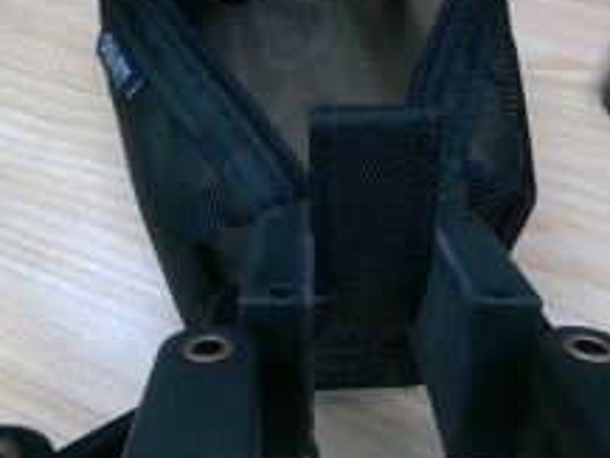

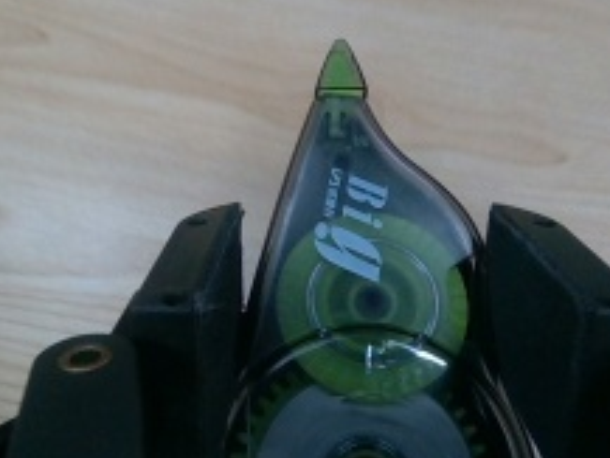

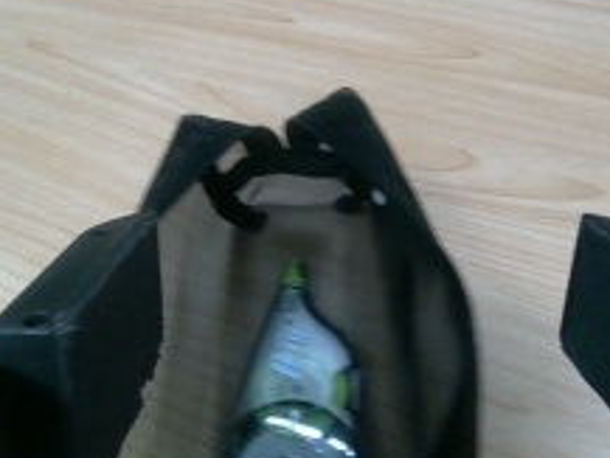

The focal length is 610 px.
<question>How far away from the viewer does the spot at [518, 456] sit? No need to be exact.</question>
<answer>192 mm</answer>
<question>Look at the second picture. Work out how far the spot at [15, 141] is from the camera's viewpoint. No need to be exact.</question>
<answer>174 mm</answer>
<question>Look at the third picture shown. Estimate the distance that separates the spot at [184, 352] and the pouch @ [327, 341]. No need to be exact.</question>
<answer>56 mm</answer>
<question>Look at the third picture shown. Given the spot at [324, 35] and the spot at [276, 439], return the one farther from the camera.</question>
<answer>the spot at [324, 35]</answer>
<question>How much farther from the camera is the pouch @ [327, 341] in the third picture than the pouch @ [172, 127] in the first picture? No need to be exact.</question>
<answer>100 mm</answer>
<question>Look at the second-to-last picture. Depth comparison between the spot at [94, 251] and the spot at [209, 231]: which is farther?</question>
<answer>the spot at [94, 251]</answer>
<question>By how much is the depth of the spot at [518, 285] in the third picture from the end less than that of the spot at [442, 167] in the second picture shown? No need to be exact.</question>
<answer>97 mm</answer>
